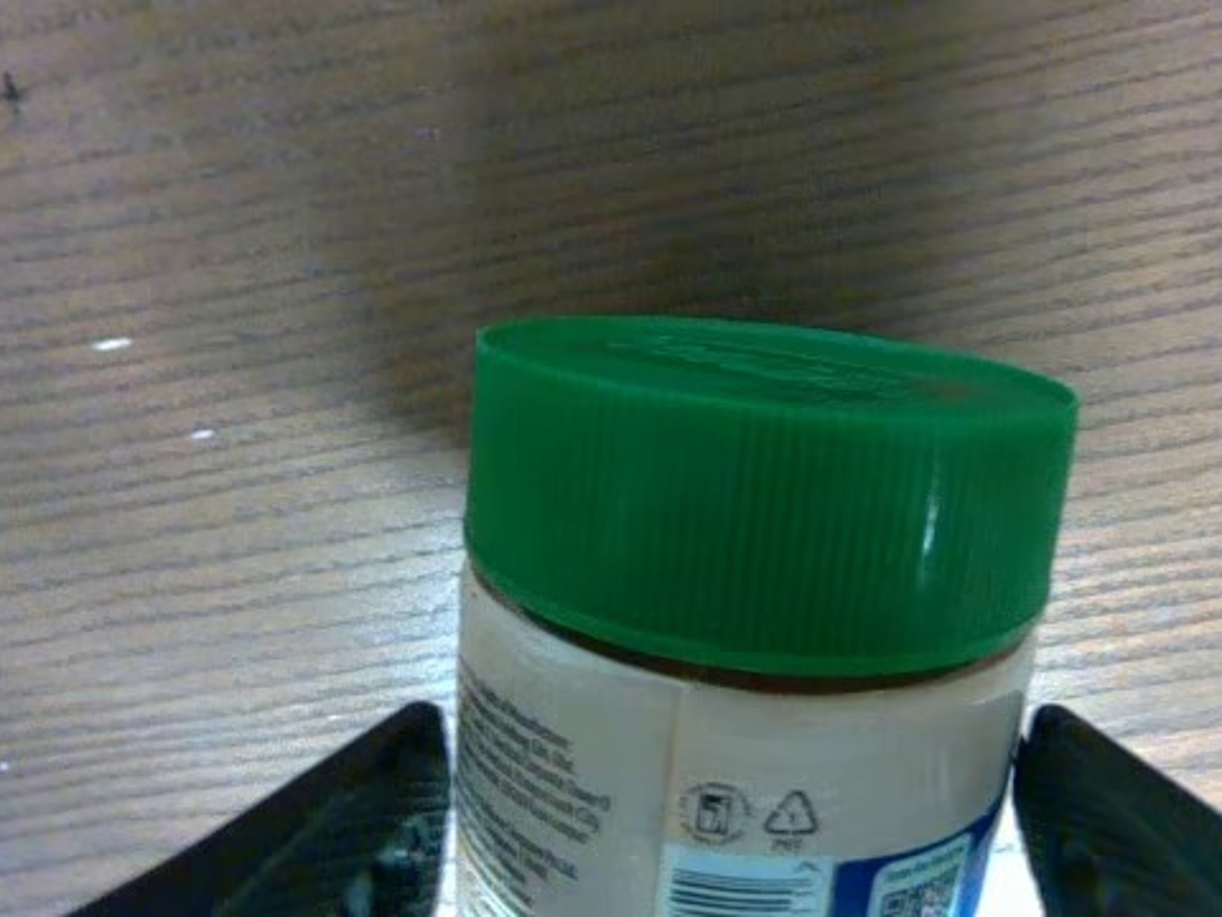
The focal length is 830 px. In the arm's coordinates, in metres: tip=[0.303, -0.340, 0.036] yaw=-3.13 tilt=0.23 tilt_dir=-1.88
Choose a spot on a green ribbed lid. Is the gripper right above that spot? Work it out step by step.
Green ribbed lid: at (767, 495)
Spot straight below the gripper: (719, 752)
Gap right in the picture ≈ 0.002 m
Gap up in the picture ≈ 0.037 m
Picture right, in the arm's axes = (cos(yaw), sin(yaw)) = (cos(-3.13), sin(-3.13)) = (-1.000, -0.012)
Picture up, in the arm's axes = (-sin(yaw), cos(yaw)) = (0.012, -1.000)
Move = gap right · picture right + gap up · picture up = 0.002 · (-1.000, -0.012) + 0.037 · (0.012, -1.000) = (-0.002, -0.037) m
New position = tip + move = (0.303, -0.340) + (-0.002, -0.037) = (0.301, -0.377) m
Length of the move = √((-0.002)² + (-0.037)²) = 0.037 m
Lined up (within 0.02 m)? 0.037 ≥ 0.02, so no
